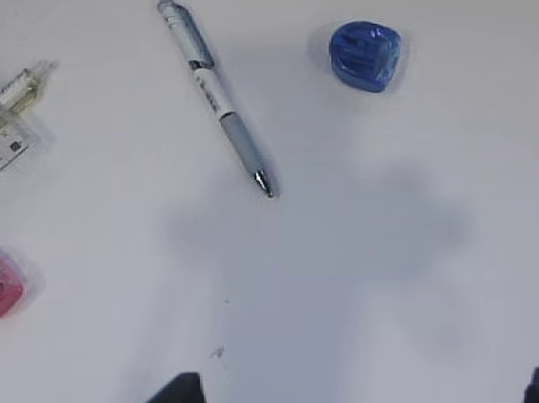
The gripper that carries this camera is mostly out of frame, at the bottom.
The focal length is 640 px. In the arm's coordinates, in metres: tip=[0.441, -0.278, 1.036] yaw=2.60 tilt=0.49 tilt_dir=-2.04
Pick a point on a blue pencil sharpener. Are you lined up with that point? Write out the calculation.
Blue pencil sharpener: pixel (362, 47)
Going straight down, the gripper lands at: (369, 323)
Error right in the image ~ -0.003 m
Error up in the image ~ 0.163 m
Image right, in the arm's axes = (cos(yaw), sin(yaw)) = (cos(2.60), sin(2.60)) = (-0.857, 0.516)
Image up, in the arm's axes = (-sin(yaw), cos(yaw)) = (-0.516, -0.857)
Move = error right * image right + error up * image up = -0.003 * (-0.857, 0.516) + 0.163 * (-0.516, -0.857) = (-0.082, -0.141) m
Goal = tip + move = (0.441, -0.278) + (-0.082, -0.141) = (0.359, -0.419) m
Distance to move = sqrt((-0.082)**2 + (-0.141)**2) = 0.163 m
Lined up (within 0.02 m)? 0.163 >= 0.02, so no
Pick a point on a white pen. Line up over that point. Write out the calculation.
White pen: pixel (178, 19)
Going straight down, the gripper lands at: (369, 323)
Error right in the image ~ -0.114 m
Error up in the image ~ 0.184 m
Image right, in the arm's axes = (cos(yaw), sin(yaw)) = (cos(2.60), sin(2.60)) = (-0.857, 0.516)
Image up, in the arm's axes = (-sin(yaw), cos(yaw)) = (-0.516, -0.857)
Move = error right * image right + error up * image up = -0.114 * (-0.857, 0.516) + 0.184 * (-0.516, -0.857) = (0.003, -0.217) m
Goal = tip + move = (0.441, -0.278) + (0.003, -0.217) = (0.444, -0.495) m
Distance to move = sqrt(0.003**2 + (-0.217)**2) = 0.217 m
Already lined up (within 0.02 m)? 0.217 >= 0.02, so no
